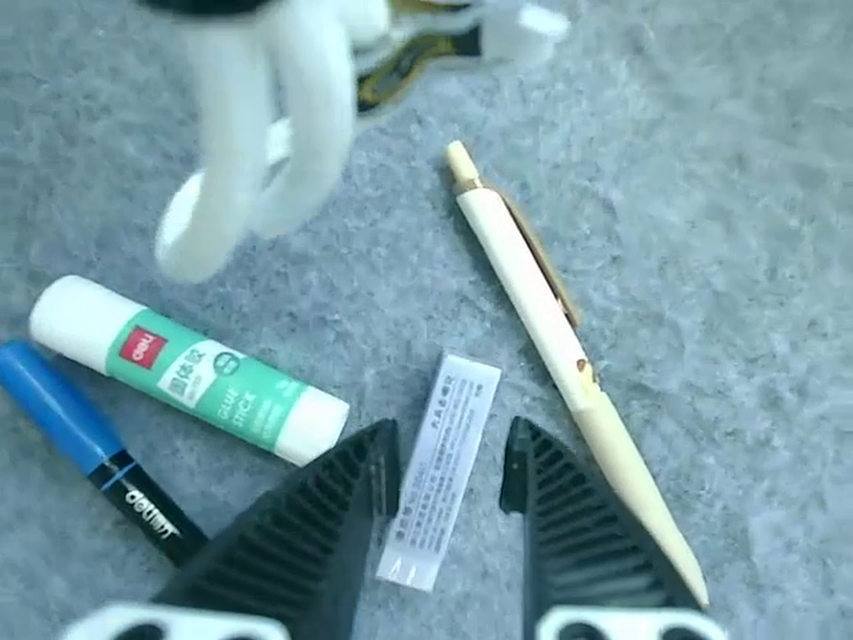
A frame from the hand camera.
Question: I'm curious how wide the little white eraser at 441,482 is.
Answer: 0.6 inches.

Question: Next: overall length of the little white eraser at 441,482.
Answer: 2.3 inches.

